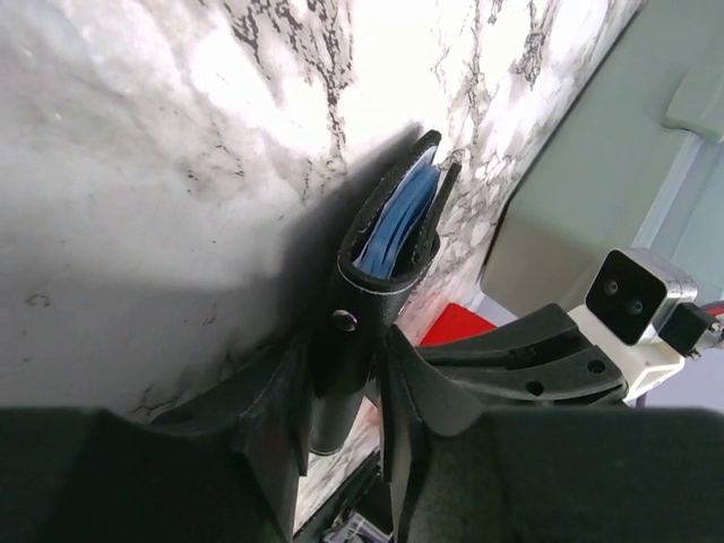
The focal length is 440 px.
how far away is the surface at (112, 156) from the camera in this shot

About 0.061 metres.

distance camera the surface at (153, 134)

About 0.065 metres.

Depth check: is the surface at (679, 28) in front of the surface at (606, 378) from the camera's point of view?

No.

How far would I have to move to get from the surface at (606, 378) to the surface at (112, 156) in a straight line?

About 0.216 metres.

What's the distance from my viewpoint to the surface at (259, 481)?

About 0.068 metres.

Give the 3D distance separating the surface at (252, 37) and the surface at (153, 134).

About 0.023 metres.

What's the range from the camera to the surface at (252, 37)?

About 0.071 metres.

